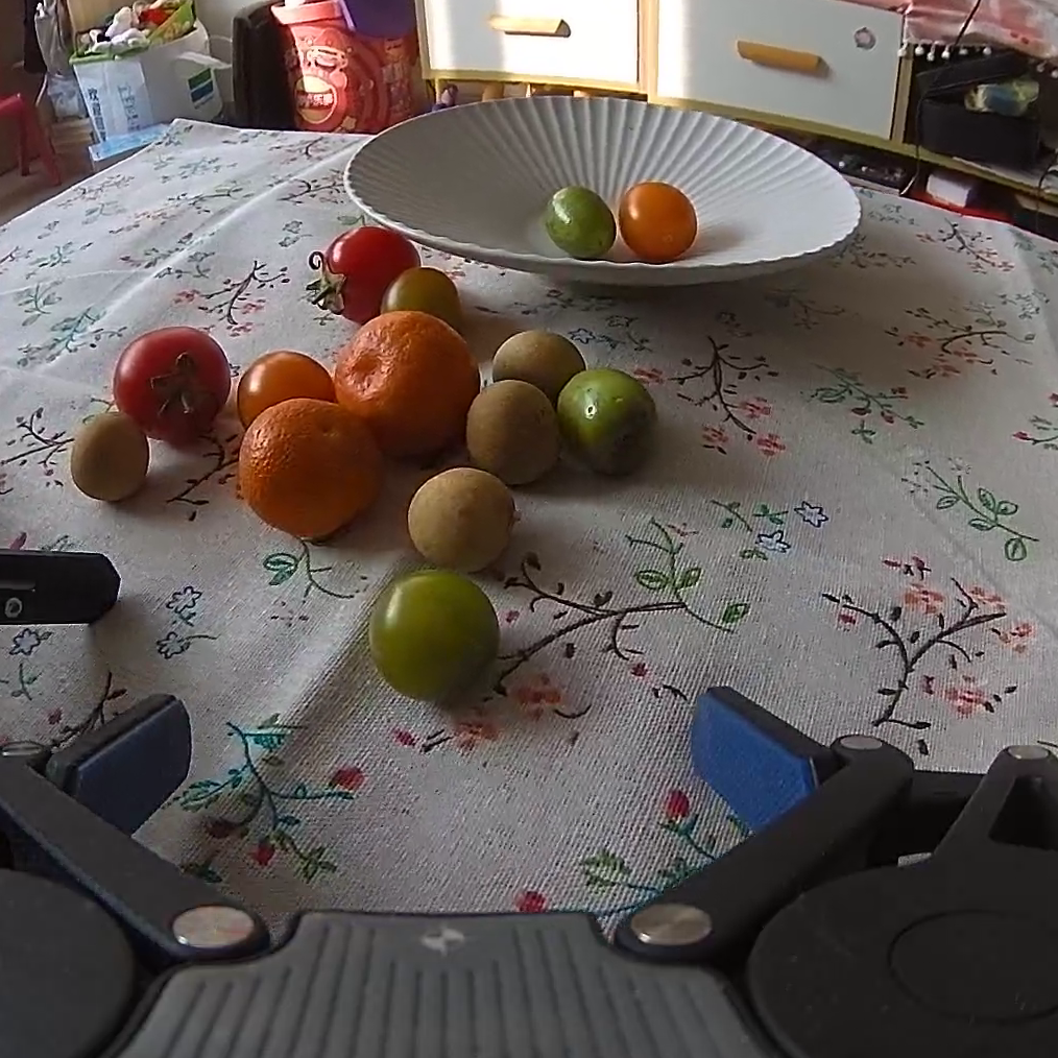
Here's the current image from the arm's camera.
the green fruit at pixel (432, 631) span across (metres): 0.026
the ribbed white plate at pixel (466, 179)/the green fruit at pixel (432, 631) farther from lens: ribbed white plate
distance from the green fruit at pixel (432, 631) to the green tomato at pixel (577, 217) (metres): 0.193
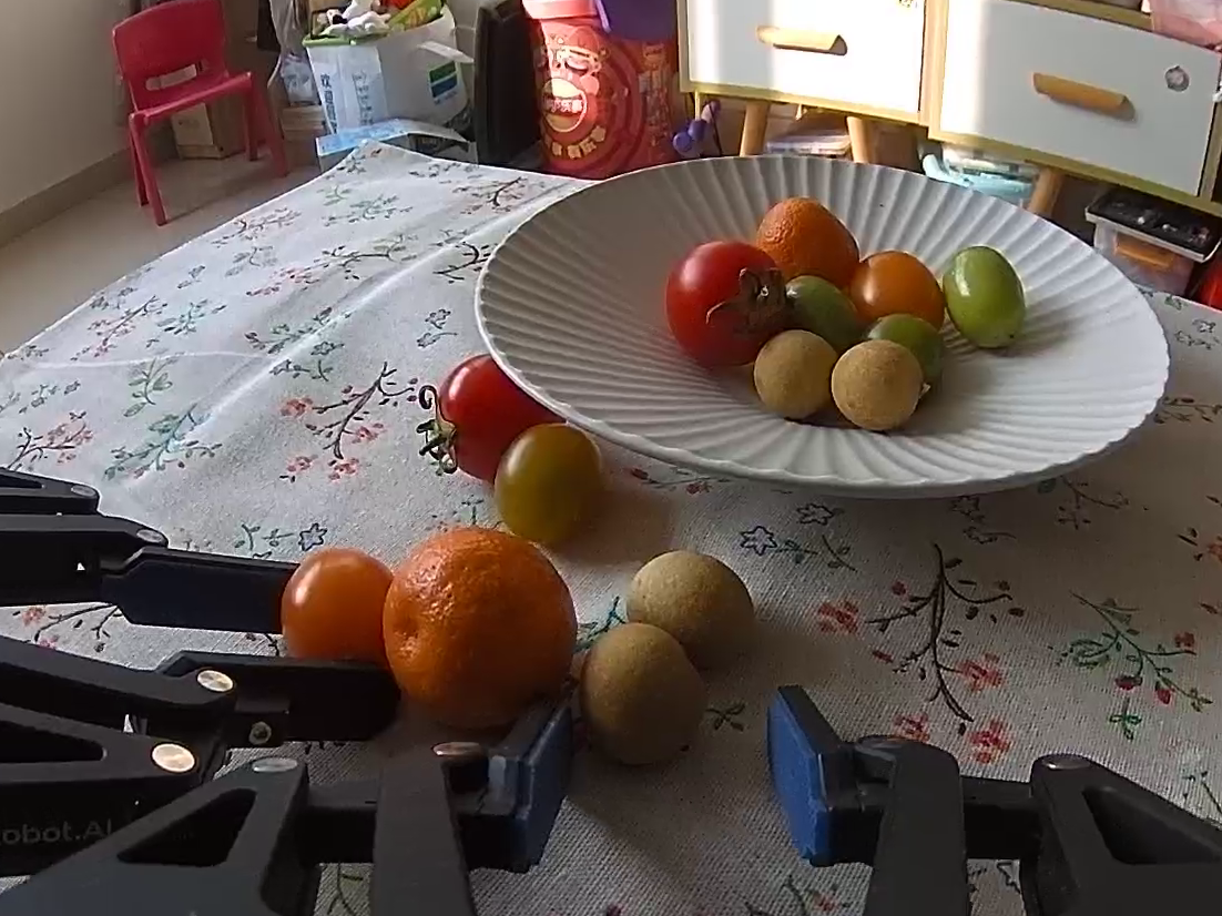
the red tomato at pixel (726, 288) span across (metres): 0.035
distance from the red tomato at pixel (726, 288) to the white ribbed plate at pixel (572, 324) (metres): 0.047
